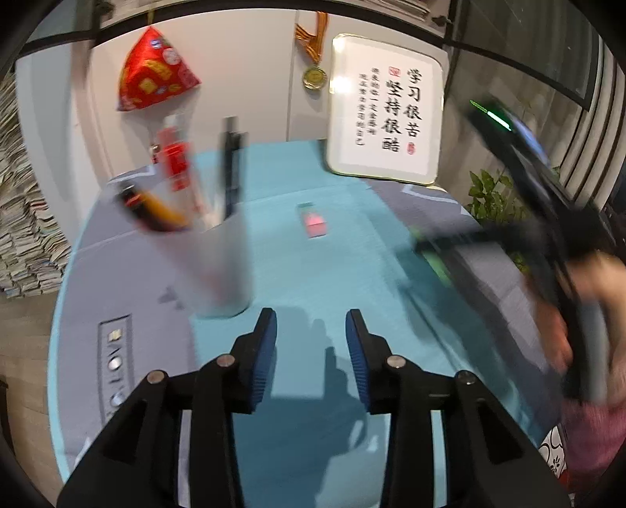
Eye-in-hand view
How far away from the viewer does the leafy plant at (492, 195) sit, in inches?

17 inches

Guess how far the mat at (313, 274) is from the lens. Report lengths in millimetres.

220 millimetres

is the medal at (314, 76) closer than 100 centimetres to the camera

yep

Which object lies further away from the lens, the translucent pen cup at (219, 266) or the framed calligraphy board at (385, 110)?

the framed calligraphy board

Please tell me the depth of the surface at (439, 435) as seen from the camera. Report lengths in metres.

0.12 metres

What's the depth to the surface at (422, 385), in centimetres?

6 centimetres

